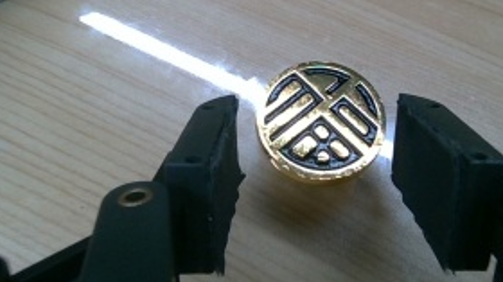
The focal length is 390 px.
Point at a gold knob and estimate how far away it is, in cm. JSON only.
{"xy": [320, 121], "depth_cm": 9.2}
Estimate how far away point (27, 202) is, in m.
0.12
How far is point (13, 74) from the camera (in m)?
0.14
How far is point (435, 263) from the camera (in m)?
0.11
